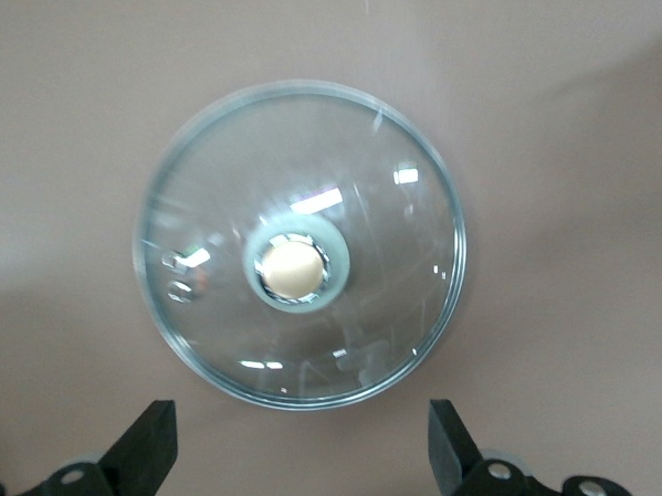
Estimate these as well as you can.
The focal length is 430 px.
Question: Compute the depth of the spot at pixel (x=469, y=357) in camera coordinates. Use metres. No need to be exact.
Answer: approx. 0.33 m

Question: Next, the distance between the spot at pixel (x=655, y=359) and the spot at pixel (x=332, y=171). Use metres. No need to be exact.
Answer: approx. 0.29 m

Question: Tell me the distance between the camera and the spot at pixel (x=279, y=70). Use metres. No need to be exact.
Answer: approx. 0.31 m

Question: How far into the scene is the spot at pixel (x=502, y=273), counting from the camera, in metres? No need to be exact.
Answer: approx. 0.32 m

Question: distance camera the spot at pixel (x=79, y=276)
Use metres. No need to be exact.
Answer: approx. 0.32 m

Question: how far between the spot at pixel (x=84, y=286) and the spot at pixel (x=502, y=273)
Use metres. No need to be exact.
Answer: approx. 0.32 m

Question: Please compute the straight-line distance between the spot at pixel (x=79, y=276) and the spot at pixel (x=279, y=70). Use metres. No need to be exact.
Answer: approx. 0.22 m

Question: What's the camera depth reading for the spot at pixel (x=84, y=286), in metres? No need to be exact.
Answer: approx. 0.32 m

